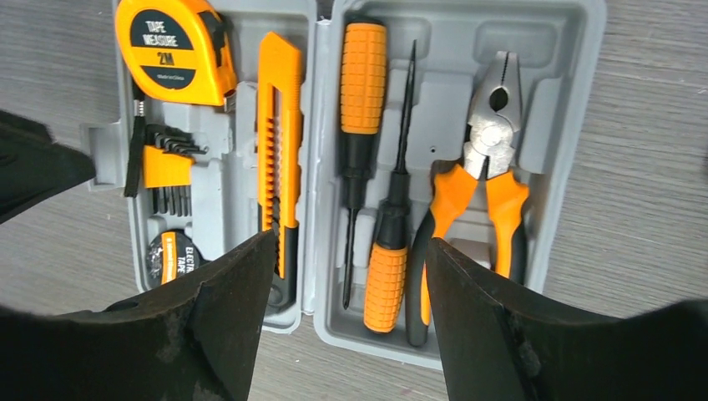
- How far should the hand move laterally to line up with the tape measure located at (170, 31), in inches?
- Left: 3.6 in.
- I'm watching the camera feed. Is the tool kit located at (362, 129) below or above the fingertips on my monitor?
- Above.
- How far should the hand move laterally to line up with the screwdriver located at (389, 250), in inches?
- Right: 0.8 in.
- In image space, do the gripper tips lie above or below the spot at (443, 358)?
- Above.
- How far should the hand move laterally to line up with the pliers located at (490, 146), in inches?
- Right: 2.7 in.
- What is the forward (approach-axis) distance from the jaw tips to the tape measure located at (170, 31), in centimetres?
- Approximately 10.2 cm.
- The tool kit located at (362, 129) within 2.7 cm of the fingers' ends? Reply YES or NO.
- NO.
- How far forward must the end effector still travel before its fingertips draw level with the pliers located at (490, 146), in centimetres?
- Approximately 5.0 cm.
